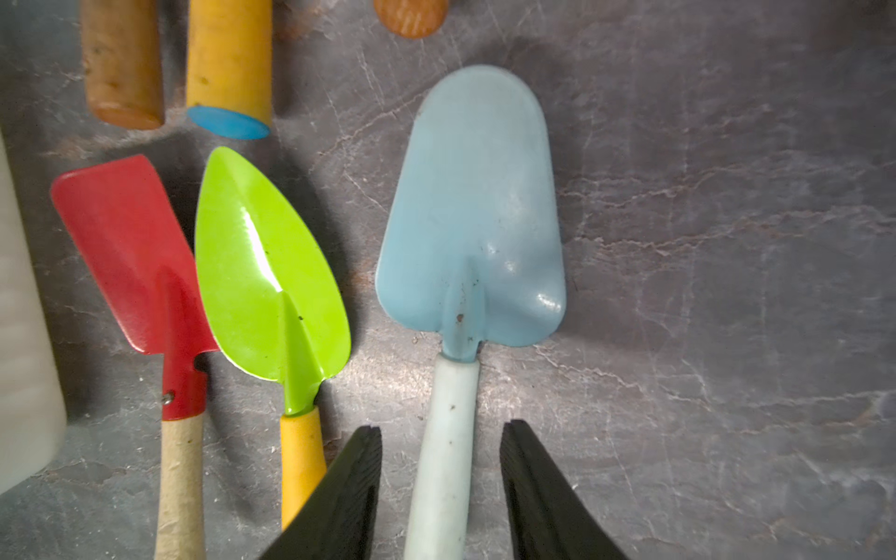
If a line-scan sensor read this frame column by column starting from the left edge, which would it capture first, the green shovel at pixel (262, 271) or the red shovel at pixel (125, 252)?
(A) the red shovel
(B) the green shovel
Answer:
(A) the red shovel
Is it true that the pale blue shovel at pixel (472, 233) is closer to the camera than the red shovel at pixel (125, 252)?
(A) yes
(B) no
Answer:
(A) yes
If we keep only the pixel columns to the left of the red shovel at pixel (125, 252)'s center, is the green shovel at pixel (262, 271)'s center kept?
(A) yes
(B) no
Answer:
(B) no
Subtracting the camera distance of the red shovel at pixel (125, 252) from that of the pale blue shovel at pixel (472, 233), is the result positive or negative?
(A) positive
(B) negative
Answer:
(B) negative
